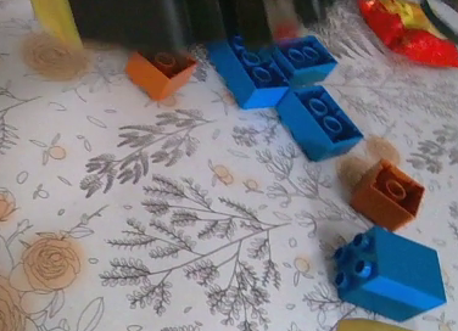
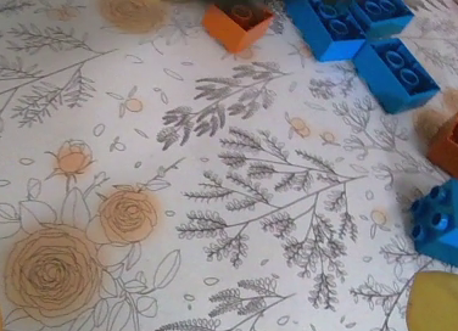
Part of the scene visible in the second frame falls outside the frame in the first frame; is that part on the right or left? Left
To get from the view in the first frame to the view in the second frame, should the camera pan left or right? Left
